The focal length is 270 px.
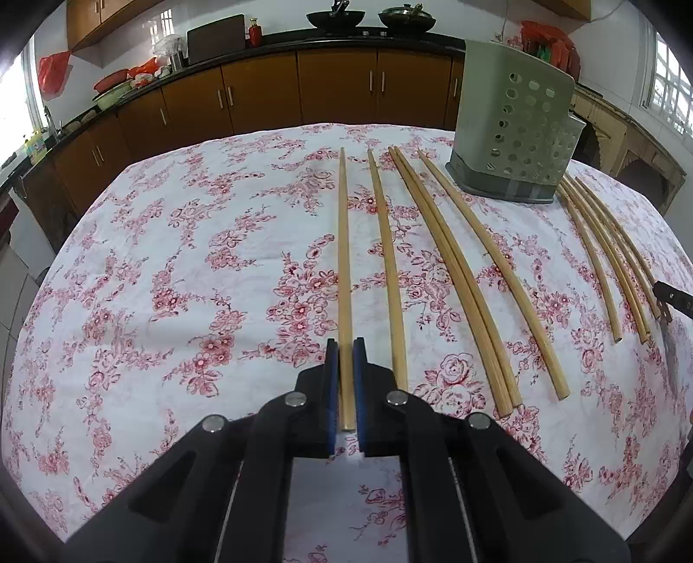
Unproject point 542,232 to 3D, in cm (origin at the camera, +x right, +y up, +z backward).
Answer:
(17.9, 4.5, -19.1)

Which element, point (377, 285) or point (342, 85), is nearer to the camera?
point (377, 285)

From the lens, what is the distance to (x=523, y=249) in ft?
0.584

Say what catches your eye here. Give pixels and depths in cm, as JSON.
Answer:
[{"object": "flowery tabletop", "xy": [173, 282], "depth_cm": 16.1}, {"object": "perforated holder", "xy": [513, 126], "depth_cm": 16.1}]

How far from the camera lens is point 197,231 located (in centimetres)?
19.3

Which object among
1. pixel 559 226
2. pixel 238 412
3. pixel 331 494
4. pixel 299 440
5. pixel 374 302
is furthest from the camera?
pixel 559 226

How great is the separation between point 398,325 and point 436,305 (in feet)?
0.093

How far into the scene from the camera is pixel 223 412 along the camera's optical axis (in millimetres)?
110

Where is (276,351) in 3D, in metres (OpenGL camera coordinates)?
(-0.036, -0.036, -0.132)

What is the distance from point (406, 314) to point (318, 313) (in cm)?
4.9

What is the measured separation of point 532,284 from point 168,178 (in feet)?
1.299

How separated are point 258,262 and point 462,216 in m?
0.162

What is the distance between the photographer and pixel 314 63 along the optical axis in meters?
0.945

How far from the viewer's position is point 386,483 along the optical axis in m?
0.092

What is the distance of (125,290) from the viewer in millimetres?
156

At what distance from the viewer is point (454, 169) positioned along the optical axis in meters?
0.237

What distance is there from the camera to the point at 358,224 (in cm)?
19.3

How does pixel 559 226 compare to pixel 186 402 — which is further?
pixel 559 226
